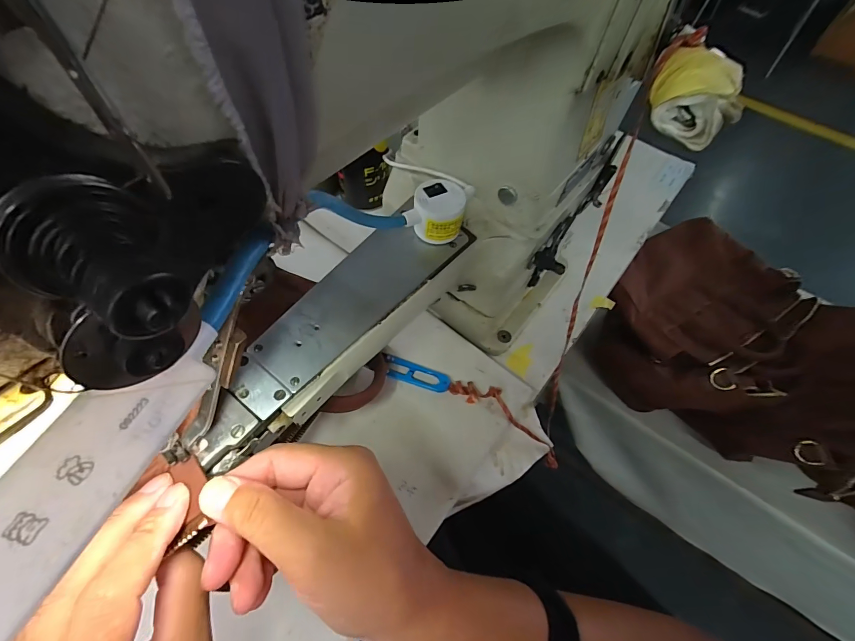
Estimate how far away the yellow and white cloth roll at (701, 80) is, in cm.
19.0
